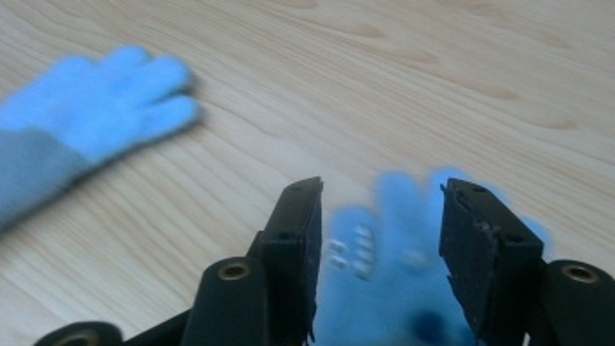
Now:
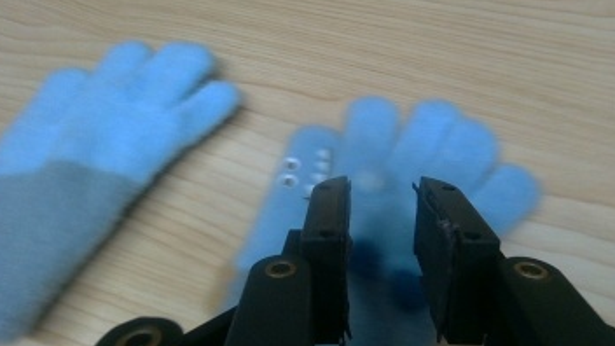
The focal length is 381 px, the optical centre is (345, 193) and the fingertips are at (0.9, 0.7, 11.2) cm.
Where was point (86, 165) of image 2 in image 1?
[56, 137]
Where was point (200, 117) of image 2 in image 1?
[159, 123]
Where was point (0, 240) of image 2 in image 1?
out of view
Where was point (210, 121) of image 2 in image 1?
[167, 128]
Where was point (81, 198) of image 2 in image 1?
[39, 161]
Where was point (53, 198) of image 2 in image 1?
[18, 155]
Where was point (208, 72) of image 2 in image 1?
[181, 87]
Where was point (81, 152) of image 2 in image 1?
[55, 127]
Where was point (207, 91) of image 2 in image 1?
[173, 102]
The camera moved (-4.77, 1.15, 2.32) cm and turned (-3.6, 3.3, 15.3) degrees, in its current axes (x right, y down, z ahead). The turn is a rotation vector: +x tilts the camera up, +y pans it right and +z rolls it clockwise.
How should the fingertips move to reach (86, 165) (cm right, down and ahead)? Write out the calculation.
In image 1: (56, 137)
Lens distortion: small
Corrected for the turn = (56, 137) rotated by (3.6, -3.3, -15.3) degrees = (10, 195)
Parallax in x = 10 − 86 = -76 px
Pixels from centre = 10 − 345 = -335 px
Depth = (focal length × move right − pixels from centre × move ahead) / parallax = (381 × (-4.77) − (-335) × 2.32) / (-76) = (-1817.37 − (-777.2)) / (-76) = -1040.17 / (-76) = 13.7 cm
Right of the camera = (x − centre x) × depth / focal length = (86 − 345) × 13.7 / 381 = -9.3 cm
Down from the camera = (y − centre y) × depth / focal length = (165 − 193) × 13.7 / 381 = -1.0 cm
From the fingertips = (right, down, depth) − fingertips = (-9.3, -1.0, 13.7) − (0.9, 0.7, 11.2) = (-10.2, -1.7, 2.5) cm
Would the fingertips close on that exact spot? no
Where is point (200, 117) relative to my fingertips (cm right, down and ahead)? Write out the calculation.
In image 1: (159, 123)
Lens distortion: small
Corrected for the turn = (159, 123) rotated by (3.6, -3.3, -15.3) degrees = (113, 153)
Parallax in x = 113 − 200 = -87 px
Pixels from centre = 113 − 345 = -232 px
Depth = (focal length × move right − pixels from centre × move ahead) / parallax = (381 × (-4.77) − (-232) × 2.32) / (-87) = (-1817.37 − (-538.24)) / (-87) = -1279.13 / (-87) = 14.7 cm
Right of the camera = (x − centre x) × depth / focal length = (200 − 345) × 14.7 / 381 = -5.6 cm
Down from the camera = (y − centre y) × depth / focal length = (117 − 193) × 14.7 / 381 = -2.9 cm
From the fingertips = (right, down, depth) − fingertips = (-5.6, -2.9, 14.7) − (0.9, 0.7, 11.2) = (-6.5, -3.6, 3.5) cm
Would the fingertips close on that exact spot? no
